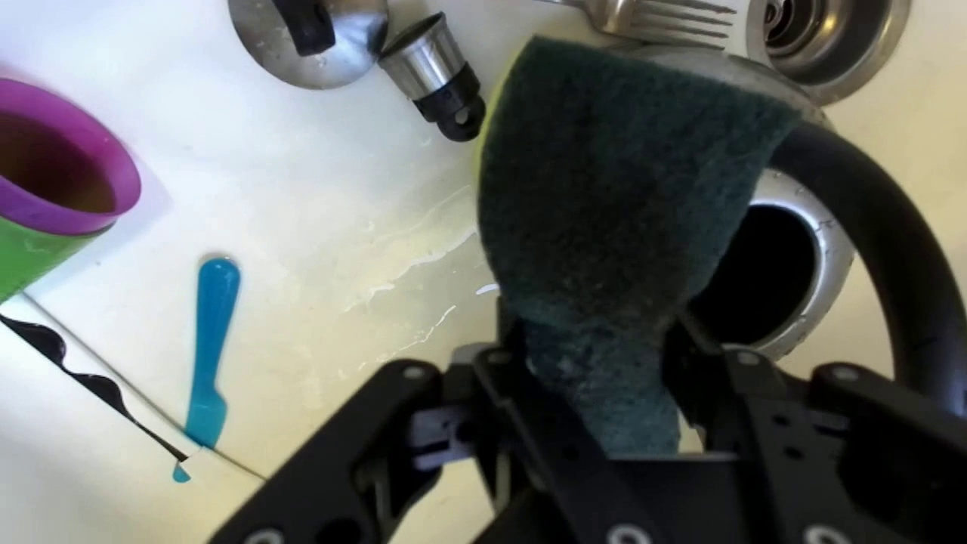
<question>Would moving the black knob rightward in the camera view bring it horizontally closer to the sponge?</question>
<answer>yes</answer>
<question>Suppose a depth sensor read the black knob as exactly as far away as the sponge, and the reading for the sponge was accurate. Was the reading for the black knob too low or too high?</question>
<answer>too low</answer>
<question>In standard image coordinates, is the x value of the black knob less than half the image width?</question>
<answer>yes</answer>
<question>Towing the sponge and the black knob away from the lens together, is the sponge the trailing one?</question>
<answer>yes</answer>
